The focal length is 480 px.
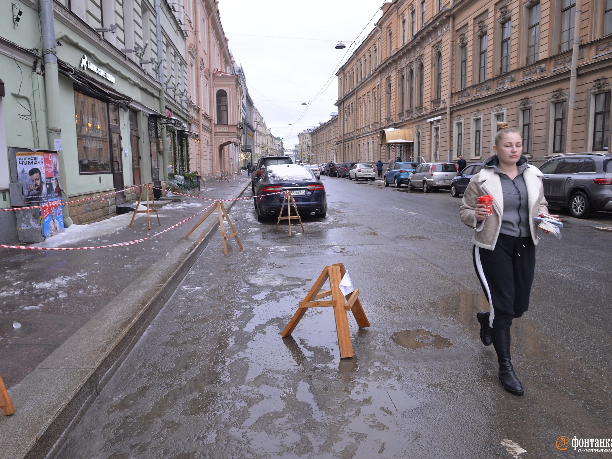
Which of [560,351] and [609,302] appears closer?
[560,351]

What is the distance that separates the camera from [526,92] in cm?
2357

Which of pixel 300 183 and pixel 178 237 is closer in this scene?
pixel 178 237

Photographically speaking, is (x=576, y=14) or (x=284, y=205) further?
(x=576, y=14)

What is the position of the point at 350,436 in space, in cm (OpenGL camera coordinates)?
(26, -119, -274)

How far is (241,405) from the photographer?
3101 mm

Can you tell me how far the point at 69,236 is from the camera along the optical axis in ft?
30.4

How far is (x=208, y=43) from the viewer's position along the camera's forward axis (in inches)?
1547

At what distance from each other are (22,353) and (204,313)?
1822 mm

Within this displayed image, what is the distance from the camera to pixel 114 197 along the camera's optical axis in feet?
46.2

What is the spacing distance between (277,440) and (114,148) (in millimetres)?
13798

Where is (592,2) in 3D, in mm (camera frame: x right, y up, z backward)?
(11025, 8744, -18716)

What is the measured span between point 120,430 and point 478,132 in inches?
1146

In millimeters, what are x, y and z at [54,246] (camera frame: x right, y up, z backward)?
(-4407, -302, -8211)

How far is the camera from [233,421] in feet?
9.56

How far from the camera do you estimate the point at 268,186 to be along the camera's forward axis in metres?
12.2

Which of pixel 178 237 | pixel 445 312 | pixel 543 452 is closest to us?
pixel 543 452

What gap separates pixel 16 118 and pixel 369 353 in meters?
8.19

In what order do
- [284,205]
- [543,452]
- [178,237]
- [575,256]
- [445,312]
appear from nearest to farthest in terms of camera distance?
[543,452] < [445,312] < [575,256] < [178,237] < [284,205]

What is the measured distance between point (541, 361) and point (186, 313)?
3.42m

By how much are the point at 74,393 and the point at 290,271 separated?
4137 millimetres

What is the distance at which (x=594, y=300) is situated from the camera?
5.35 metres

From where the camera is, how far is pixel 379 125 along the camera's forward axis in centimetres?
5063
